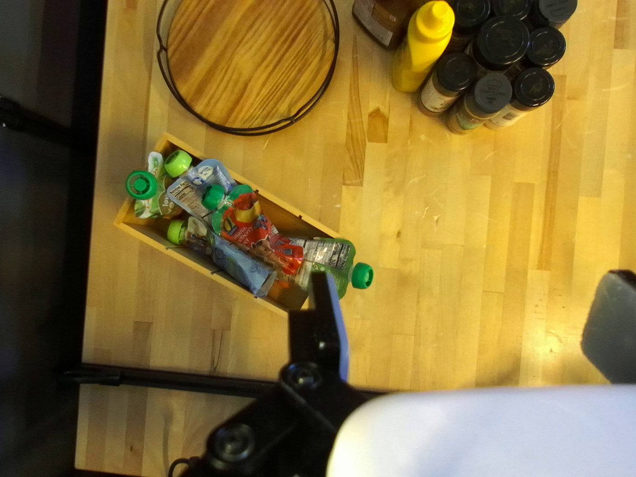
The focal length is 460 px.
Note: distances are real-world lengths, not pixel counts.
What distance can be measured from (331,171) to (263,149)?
100 mm

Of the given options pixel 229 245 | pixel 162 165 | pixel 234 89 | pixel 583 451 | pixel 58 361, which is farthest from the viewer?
pixel 58 361

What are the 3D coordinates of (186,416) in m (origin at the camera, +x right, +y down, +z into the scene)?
(-0.190, 0.257, 0.649)

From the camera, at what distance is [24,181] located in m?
0.720

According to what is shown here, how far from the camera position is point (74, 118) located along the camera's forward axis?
85.8 centimetres

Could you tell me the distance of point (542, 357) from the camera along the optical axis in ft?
2.123

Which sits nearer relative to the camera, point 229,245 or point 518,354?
point 229,245

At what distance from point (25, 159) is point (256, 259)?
455 millimetres

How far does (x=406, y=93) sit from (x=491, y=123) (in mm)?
118

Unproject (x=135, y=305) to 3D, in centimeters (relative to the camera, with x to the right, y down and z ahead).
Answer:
(-26.3, 9.7, 64.8)

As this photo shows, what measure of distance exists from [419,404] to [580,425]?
0.024 meters

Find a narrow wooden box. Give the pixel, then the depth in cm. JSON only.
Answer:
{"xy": [209, 270], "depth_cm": 56.5}

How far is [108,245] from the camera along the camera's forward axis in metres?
0.649

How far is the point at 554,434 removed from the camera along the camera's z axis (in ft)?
0.244

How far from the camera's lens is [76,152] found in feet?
2.833

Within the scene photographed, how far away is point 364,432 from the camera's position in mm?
75

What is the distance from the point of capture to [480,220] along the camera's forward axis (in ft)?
2.127

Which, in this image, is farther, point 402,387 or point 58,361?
point 58,361
